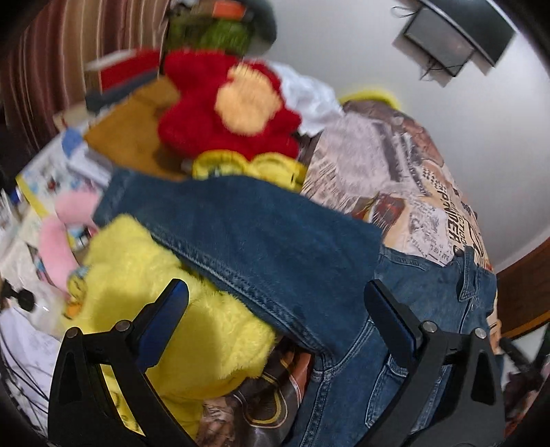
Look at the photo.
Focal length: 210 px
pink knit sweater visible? No
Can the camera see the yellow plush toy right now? Yes
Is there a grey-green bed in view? No
